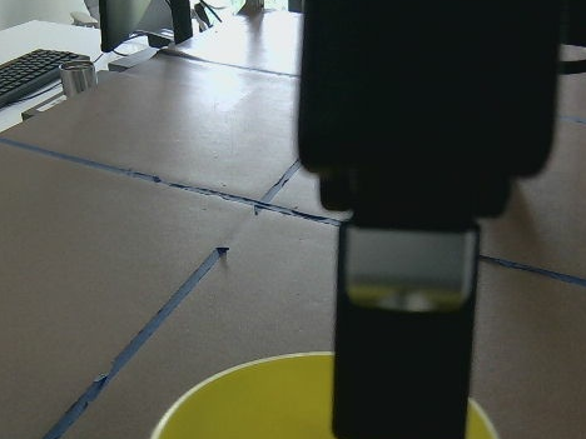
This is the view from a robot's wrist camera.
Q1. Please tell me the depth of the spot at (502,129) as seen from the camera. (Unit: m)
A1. 0.085 m or so.

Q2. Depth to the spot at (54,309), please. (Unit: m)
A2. 0.486 m.

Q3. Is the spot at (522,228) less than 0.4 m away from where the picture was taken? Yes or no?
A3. No.

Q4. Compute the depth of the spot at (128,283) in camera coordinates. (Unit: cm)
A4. It's 51.8 cm away.

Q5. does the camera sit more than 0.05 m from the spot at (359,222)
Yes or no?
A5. Yes.

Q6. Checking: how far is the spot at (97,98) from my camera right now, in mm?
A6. The camera is 893 mm from the spot at (97,98).

